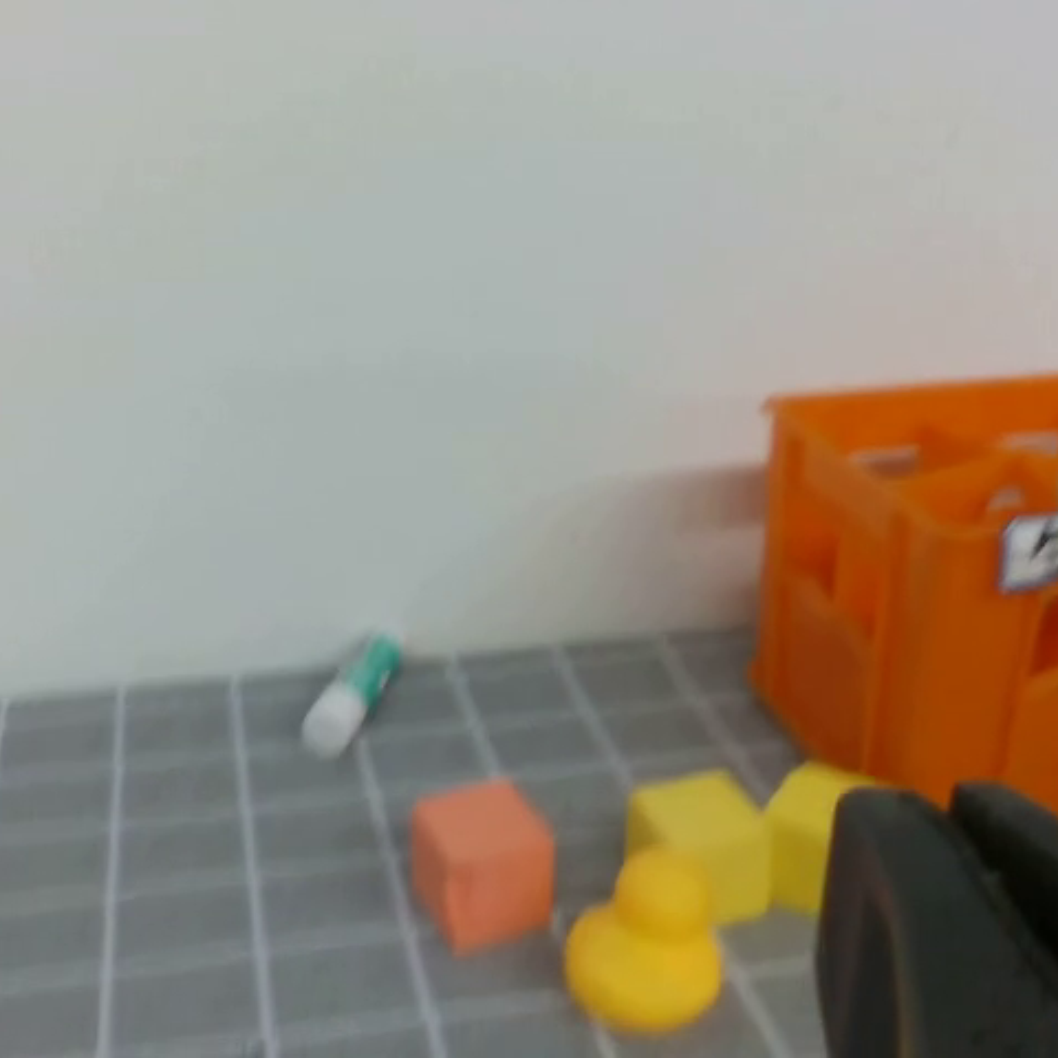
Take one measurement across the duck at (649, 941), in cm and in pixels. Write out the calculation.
Real span ≈ 4.5 cm
Endpoints: (566, 954), (712, 932)
Span in the image = sqrt((712 - 566)^2 + (954 - 932)^2) = 148 px
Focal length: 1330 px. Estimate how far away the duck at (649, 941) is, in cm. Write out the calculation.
Distance from the camera = focal length * real span / span in the image = 1330 * 4.5 / 148 = 40.4 cm
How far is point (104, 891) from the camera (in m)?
0.472
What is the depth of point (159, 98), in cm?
49.7
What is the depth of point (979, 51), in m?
0.530
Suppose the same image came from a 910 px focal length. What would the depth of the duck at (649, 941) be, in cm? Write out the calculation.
Distance from the camera = focal length * real span / span in the image = 910 * 4.5 / 148 = 27.7 cm
